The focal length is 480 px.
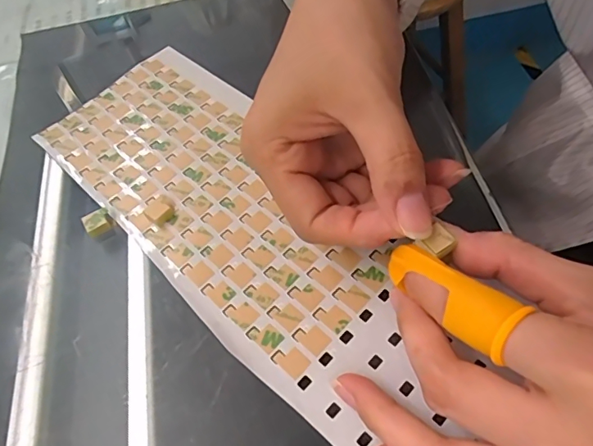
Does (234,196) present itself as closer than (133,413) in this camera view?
Yes

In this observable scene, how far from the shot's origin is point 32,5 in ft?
1.174

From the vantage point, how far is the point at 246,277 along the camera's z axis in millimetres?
209

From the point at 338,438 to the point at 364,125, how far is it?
110 millimetres

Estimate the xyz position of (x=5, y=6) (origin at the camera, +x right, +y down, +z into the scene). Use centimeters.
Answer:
(-21.7, -16.1, 35.8)

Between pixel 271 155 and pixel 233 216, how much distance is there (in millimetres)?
56

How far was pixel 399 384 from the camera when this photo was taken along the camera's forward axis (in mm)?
178

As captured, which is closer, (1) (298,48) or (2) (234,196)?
(1) (298,48)

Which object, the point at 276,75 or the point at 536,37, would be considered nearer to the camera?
the point at 276,75

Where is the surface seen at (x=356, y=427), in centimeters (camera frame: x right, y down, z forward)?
(2.1, 7.3, 17.1)

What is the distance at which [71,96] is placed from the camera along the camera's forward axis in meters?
0.370

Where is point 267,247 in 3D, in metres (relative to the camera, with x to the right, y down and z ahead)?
(-0.013, 0.011, 0.216)

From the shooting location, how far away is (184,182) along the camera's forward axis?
0.796 ft

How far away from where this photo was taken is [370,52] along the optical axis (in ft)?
0.559

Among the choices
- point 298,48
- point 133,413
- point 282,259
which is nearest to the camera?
point 298,48

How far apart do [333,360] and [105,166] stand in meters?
0.158

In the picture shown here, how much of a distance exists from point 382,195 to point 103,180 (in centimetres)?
15.5

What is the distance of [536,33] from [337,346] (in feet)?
4.886

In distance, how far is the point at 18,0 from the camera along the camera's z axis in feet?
1.182

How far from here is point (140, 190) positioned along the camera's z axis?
0.797 feet

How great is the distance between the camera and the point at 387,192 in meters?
0.165

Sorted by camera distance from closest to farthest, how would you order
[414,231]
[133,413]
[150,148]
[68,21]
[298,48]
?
[414,231]
[298,48]
[150,148]
[68,21]
[133,413]
